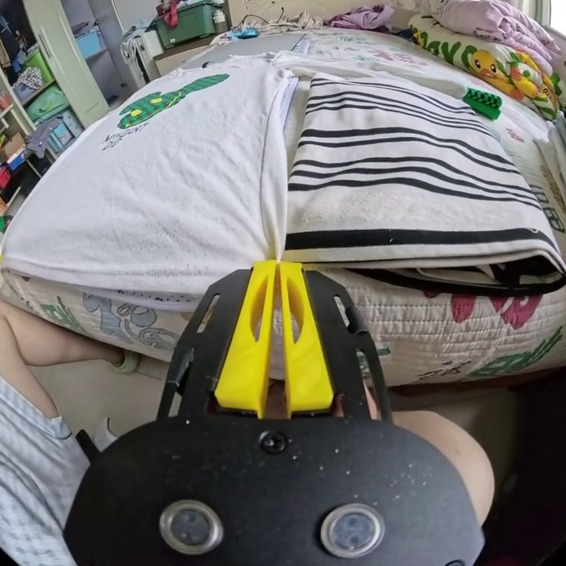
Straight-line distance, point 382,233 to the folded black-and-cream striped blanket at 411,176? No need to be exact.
Close to 8 cm.
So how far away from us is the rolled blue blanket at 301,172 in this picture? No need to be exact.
I don't see any rolled blue blanket in this image.
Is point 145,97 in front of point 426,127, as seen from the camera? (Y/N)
N
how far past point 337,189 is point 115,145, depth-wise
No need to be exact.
I'd say 11 cm.
